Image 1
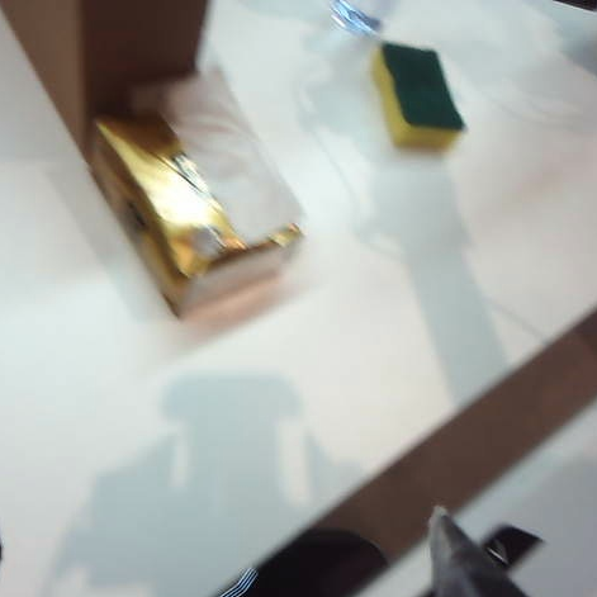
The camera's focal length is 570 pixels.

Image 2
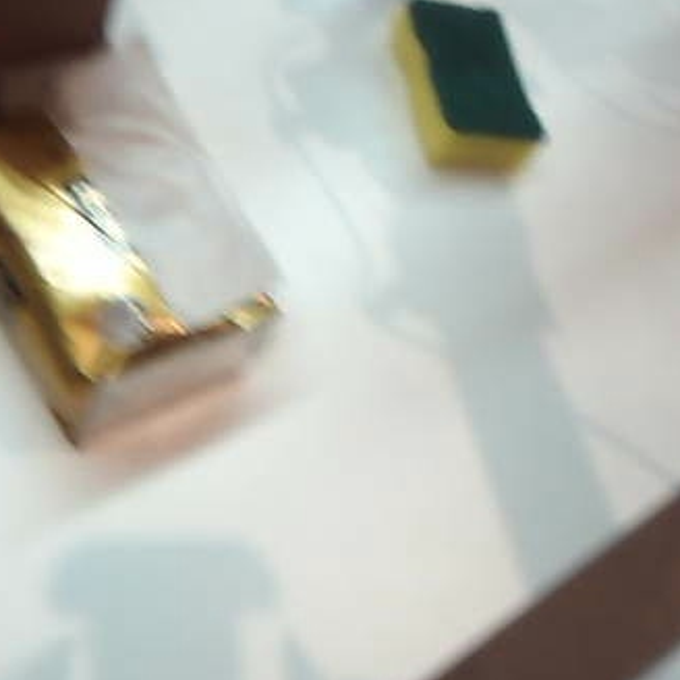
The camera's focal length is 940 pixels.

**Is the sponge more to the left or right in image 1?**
Right.

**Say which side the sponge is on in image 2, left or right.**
Right.

